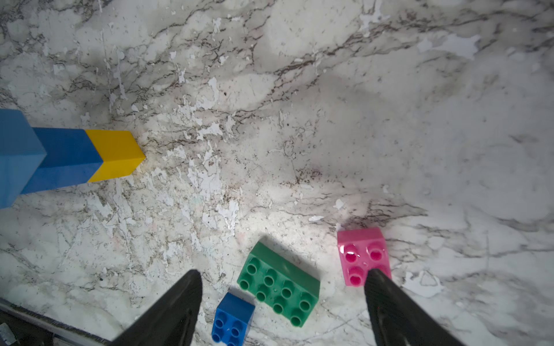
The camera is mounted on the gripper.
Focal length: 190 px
Which of the two, the pink brick @ [362, 245] or the yellow brick @ [116, 146], is closer to the gripper's fingertips right now? Answer in JSON.
=> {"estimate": "pink brick"}
The green brick @ [280, 284] is the target. Which way does the yellow brick @ [116, 146] have to move in the image to reach it, right or left? Answer in JSON.
=> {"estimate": "right"}
Moving forward 70 mm, would the gripper's fingertips go farther than the green brick @ [280, 284]? Answer in JSON.
=> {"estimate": true}
Which vertical direction in the image should the gripper move in to avoid contact with the green brick @ [280, 284]? Answer in JSON.
=> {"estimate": "up"}
